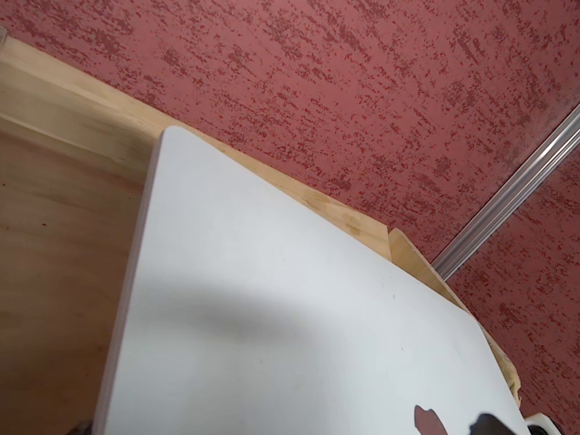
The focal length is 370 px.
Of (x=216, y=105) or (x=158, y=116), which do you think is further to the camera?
(x=216, y=105)

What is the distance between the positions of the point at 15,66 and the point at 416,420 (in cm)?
27.6

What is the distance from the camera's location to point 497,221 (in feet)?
2.511

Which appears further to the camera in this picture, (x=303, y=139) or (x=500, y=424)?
(x=303, y=139)

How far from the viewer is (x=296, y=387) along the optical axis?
12.6 centimetres

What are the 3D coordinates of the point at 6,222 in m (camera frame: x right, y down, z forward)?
(-0.135, 0.003, 0.175)

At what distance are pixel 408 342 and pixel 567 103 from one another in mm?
680

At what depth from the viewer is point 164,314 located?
104 millimetres

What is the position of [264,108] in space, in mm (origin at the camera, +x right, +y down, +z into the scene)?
(-30, -120, 441)

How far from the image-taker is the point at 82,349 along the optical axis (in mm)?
154

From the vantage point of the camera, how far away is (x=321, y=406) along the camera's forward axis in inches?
5.12

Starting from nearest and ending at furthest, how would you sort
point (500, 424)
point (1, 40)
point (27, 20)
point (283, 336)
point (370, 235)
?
1. point (500, 424)
2. point (283, 336)
3. point (1, 40)
4. point (27, 20)
5. point (370, 235)

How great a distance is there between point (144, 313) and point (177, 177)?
2.16 inches

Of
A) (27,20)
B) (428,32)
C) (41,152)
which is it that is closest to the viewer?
(41,152)

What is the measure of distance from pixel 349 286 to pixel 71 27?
0.323m

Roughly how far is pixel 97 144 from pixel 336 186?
1.232ft

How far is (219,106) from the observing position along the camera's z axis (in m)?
0.419

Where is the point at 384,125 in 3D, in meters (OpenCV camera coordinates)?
(0.133, -0.121, 0.527)

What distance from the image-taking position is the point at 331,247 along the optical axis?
0.656ft

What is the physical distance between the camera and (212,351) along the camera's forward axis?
109mm

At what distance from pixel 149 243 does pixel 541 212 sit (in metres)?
0.802

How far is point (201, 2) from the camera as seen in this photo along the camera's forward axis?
0.352m

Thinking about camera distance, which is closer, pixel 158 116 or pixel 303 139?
pixel 158 116
